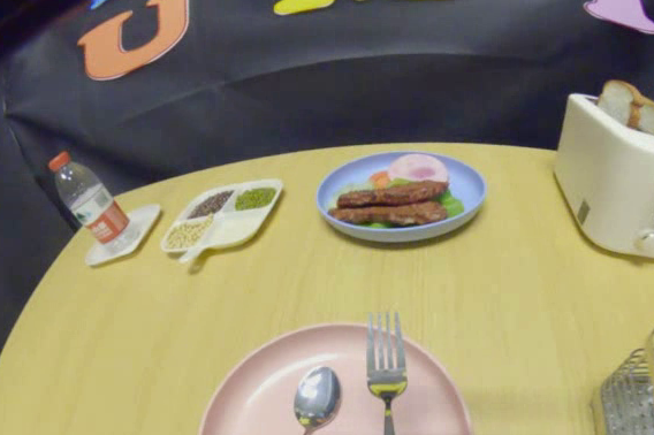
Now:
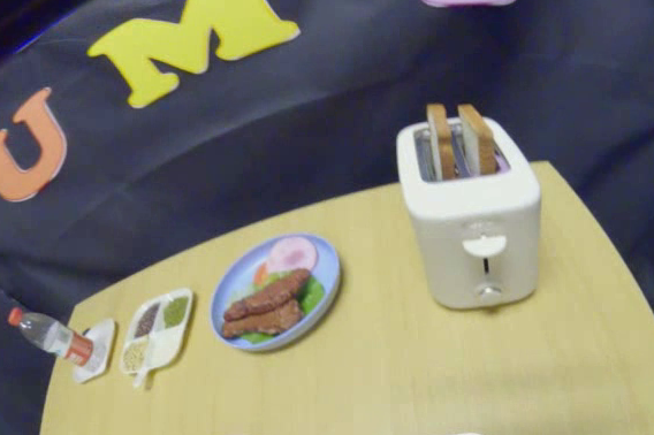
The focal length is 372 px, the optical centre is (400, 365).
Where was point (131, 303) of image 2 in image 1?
[188, 191]
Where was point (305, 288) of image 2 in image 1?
[441, 197]
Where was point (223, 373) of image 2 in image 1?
[322, 259]
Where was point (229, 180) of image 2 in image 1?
[345, 99]
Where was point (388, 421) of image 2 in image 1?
[548, 339]
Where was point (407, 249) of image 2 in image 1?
[547, 191]
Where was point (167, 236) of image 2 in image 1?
[246, 142]
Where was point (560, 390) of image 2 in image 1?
out of view
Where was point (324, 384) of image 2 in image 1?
[465, 290]
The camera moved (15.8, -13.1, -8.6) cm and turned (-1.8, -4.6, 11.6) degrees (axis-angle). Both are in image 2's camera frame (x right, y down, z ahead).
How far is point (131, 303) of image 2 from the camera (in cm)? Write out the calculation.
Match in image 1: (188, 191)
Lens distortion: too large to triangulate
Depth ≈ 59.5 cm
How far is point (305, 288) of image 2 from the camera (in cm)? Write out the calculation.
Match in image 1: (441, 197)
Lens distortion: too large to triangulate
Depth ≈ 47.7 cm
